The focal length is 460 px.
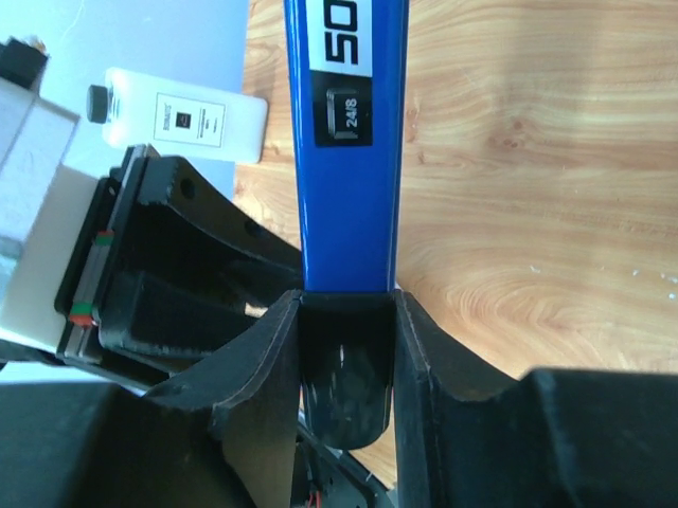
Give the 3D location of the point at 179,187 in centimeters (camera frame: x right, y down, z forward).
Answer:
(-5.4, -2.3, 15.5)

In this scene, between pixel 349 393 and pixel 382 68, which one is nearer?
pixel 382 68

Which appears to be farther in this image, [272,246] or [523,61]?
[523,61]

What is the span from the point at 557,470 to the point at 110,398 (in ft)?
0.124

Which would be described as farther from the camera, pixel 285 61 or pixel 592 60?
pixel 285 61

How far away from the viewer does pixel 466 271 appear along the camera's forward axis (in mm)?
297

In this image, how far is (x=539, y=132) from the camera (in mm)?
255

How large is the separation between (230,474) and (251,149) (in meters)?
0.493

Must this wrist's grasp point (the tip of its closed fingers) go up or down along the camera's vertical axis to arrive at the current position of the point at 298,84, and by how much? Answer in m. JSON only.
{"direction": "up", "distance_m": 0.055}

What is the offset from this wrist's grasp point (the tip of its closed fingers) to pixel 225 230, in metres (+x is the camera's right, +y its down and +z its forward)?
(-0.038, -0.026, 0.019)

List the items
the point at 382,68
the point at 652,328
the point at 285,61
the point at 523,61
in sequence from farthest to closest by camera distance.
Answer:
1. the point at 285,61
2. the point at 523,61
3. the point at 652,328
4. the point at 382,68

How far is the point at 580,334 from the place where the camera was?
237 millimetres

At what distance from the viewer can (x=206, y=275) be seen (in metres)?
0.177

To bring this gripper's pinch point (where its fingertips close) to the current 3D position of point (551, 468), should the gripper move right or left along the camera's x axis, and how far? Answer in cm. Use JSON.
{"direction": "right", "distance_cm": 2.2}

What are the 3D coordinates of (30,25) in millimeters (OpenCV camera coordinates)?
(-340, -251, 498)

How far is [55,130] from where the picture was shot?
0.343 feet

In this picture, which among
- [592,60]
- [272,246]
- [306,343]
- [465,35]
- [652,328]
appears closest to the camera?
[306,343]

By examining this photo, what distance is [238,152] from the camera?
52.0 cm

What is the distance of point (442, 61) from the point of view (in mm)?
313

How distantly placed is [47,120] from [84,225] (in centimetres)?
5.2

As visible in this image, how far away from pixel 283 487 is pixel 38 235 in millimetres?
101

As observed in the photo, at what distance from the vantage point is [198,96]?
0.473 meters

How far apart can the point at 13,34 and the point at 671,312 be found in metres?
0.639

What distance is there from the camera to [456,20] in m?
0.303

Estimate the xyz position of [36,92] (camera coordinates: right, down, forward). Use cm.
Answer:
(-7.0, -3.8, 10.6)

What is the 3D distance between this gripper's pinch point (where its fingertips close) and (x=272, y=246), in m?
0.047

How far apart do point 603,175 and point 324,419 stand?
0.613ft
